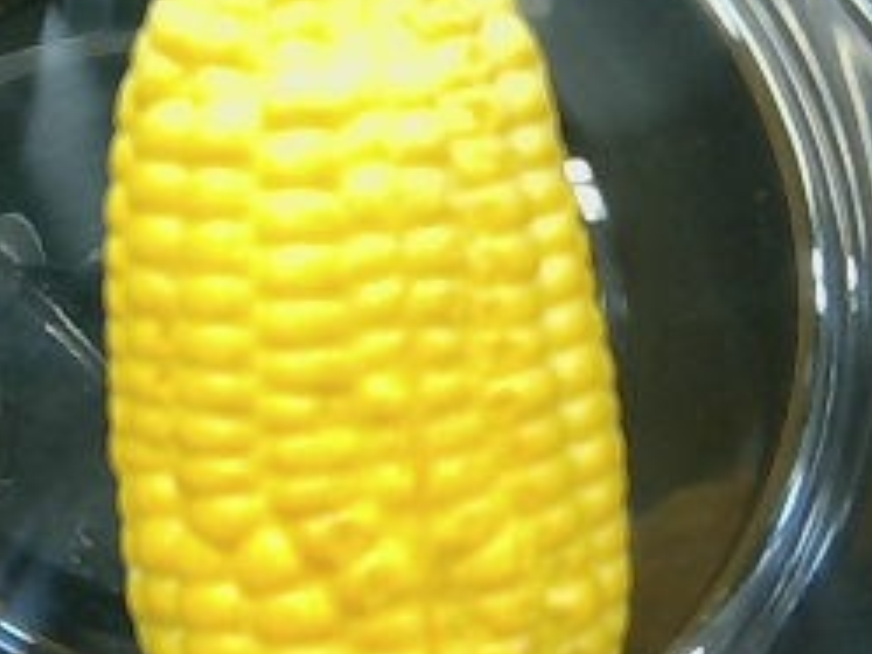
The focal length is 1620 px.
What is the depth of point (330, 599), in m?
0.124
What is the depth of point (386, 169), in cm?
12.2
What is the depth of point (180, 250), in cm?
12.6
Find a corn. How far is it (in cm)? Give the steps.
Position in the image: (362, 372)
Edges: (115, 362), (605, 341)
Apparent size = sqrt((605 - 115)^2 + (362 - 341)^2) = 490 px
Physical size: about 4.0 cm
Distance from the camera = focal length * physical size / apparent size = 1620 * 4.0 / 490 = 13.2 cm
